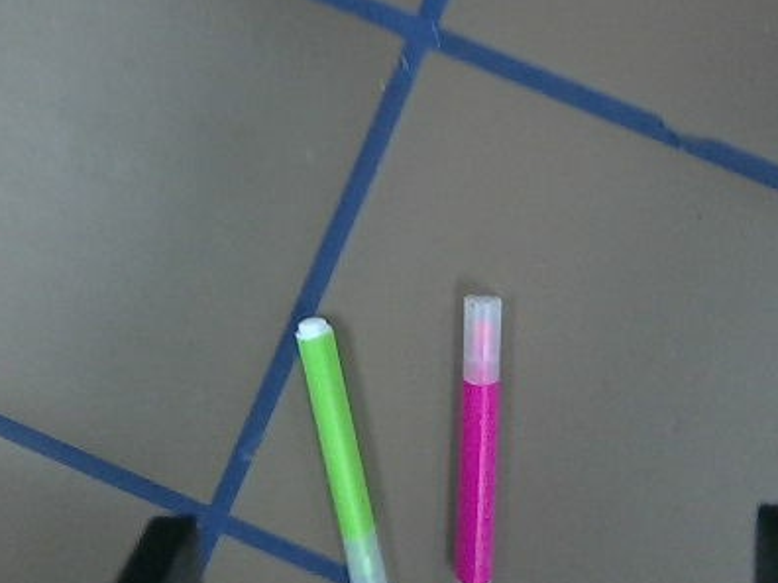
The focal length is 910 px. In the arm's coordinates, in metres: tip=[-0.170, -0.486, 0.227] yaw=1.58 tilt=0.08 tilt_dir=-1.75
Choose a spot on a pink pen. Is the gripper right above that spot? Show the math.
Pink pen: pixel (482, 311)
Where the gripper would land: (479, 285)
Gap right in the image ≈ 0.001 m
Gap up in the image ≈ -0.009 m
Image right, in the arm's axes = (cos(yaw), sin(yaw)) = (cos(1.58), sin(1.58)) = (-0.009, 1.000)
Image up, in the arm's axes = (-sin(yaw), cos(yaw)) = (-1.000, -0.009)
Move = gap right · image right + gap up · image up = 0.001 · (-0.009, 1.000) + (-0.009) · (-1.000, -0.009) = (0.009, 0.001) m
Goal = tip + move = (-0.170, -0.486) + (0.009, 0.001) = (-0.161, -0.485) m
Length of the move = √(0.009² + 0.001²) = 0.009 m
Lined up (within 0.02 m)? 0.009 < 0.02, so yes
